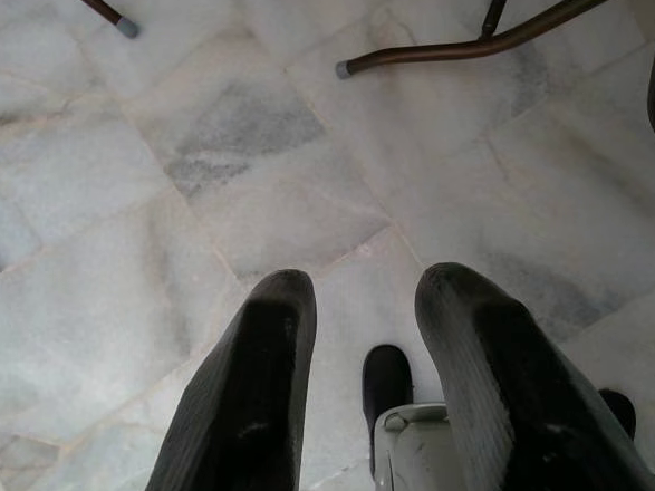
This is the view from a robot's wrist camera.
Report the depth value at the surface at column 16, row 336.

about 69.5 centimeters

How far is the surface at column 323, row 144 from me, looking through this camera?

about 70.6 centimeters

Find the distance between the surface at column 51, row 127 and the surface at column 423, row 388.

about 71.4 centimeters

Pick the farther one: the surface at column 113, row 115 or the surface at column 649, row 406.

the surface at column 113, row 115

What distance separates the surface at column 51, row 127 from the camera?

about 74.9 centimeters

